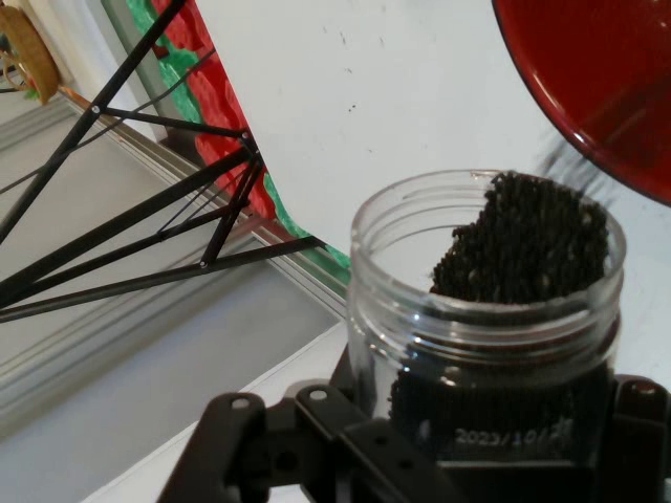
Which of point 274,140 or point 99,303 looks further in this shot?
point 99,303

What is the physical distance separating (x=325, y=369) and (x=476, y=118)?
0.572 meters

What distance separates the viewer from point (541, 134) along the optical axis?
348 mm

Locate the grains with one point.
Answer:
(525, 238)

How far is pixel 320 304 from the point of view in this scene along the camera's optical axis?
101.8 cm

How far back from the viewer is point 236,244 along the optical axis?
114.3 cm

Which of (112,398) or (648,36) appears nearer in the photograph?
(648,36)

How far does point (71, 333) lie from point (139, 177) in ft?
2.701

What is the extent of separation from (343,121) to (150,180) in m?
1.302

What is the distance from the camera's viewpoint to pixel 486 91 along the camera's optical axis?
36.7 cm

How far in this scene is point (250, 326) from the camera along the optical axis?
3.386ft

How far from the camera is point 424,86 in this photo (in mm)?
414

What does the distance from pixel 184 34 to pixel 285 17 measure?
47.9cm

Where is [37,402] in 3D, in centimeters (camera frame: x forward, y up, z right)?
(101.7, -24.1, -47.5)

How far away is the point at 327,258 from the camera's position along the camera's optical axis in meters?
0.985

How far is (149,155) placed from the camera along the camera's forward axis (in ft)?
5.568

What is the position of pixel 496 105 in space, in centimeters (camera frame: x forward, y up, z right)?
(36.6, 8.4, 9.2)

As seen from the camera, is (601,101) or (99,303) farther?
(99,303)
